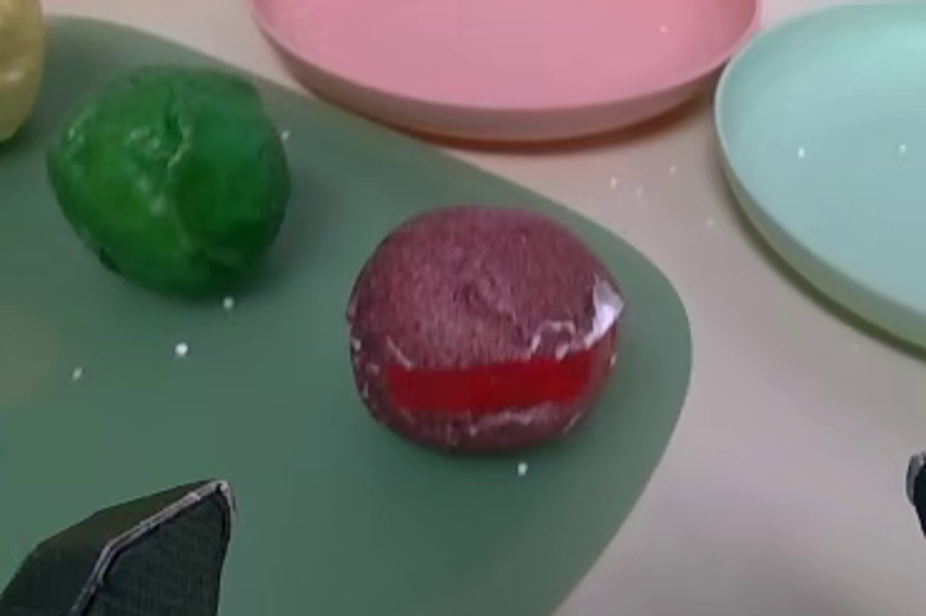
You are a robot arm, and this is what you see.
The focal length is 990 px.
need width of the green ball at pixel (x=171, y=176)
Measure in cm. I'd say 5.5 centimeters.
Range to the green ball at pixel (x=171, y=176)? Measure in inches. It's 9.2 inches away.
